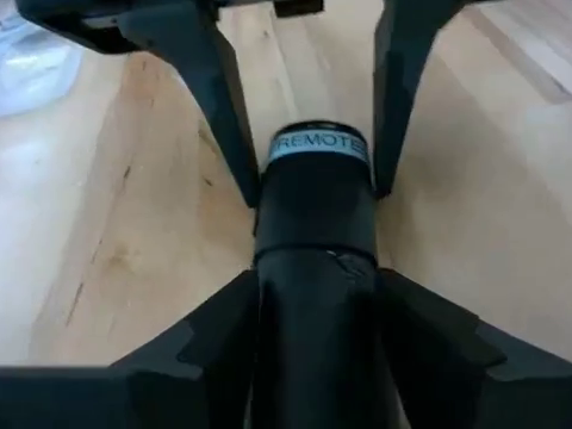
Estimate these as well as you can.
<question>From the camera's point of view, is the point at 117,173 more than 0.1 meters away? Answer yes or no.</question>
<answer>Yes.</answer>
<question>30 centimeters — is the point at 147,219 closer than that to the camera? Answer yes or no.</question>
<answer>Yes.</answer>
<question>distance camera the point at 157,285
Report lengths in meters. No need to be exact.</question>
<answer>0.14 meters.</answer>
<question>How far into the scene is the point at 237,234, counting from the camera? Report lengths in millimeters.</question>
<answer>152 millimeters.</answer>
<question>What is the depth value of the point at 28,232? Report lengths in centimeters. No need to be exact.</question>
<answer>16 centimeters.</answer>
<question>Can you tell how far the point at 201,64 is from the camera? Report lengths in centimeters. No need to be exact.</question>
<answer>14 centimeters.</answer>
